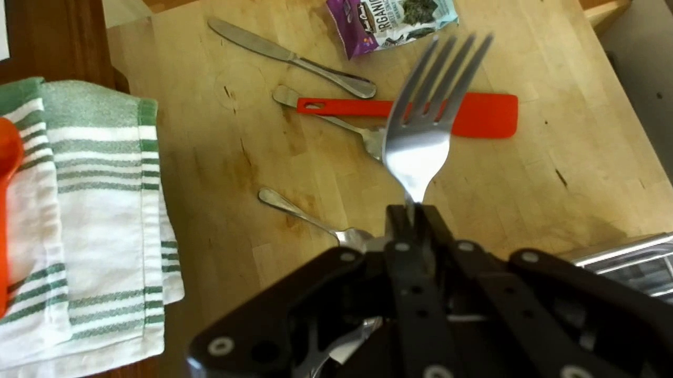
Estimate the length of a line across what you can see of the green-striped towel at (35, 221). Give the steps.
Actual span ≈ 21.8 cm
Endpoints: (35, 79), (35, 351)
Span in pixels = 351 - 79 = 272 px
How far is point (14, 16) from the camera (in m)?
0.360
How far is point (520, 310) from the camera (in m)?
0.090
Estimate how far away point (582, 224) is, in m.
0.418
